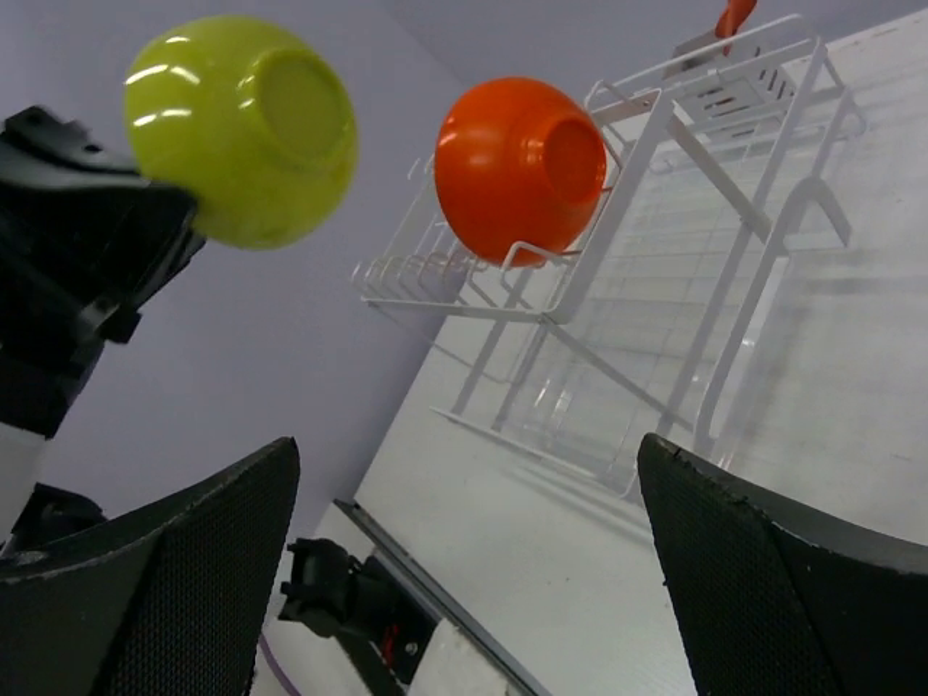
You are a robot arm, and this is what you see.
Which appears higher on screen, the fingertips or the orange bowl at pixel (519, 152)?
the orange bowl at pixel (519, 152)

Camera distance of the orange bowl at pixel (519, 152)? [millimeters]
298

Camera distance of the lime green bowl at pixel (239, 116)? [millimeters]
236

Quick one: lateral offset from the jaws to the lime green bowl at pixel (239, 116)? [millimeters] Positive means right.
-97

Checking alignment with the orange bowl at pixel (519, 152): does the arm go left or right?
right

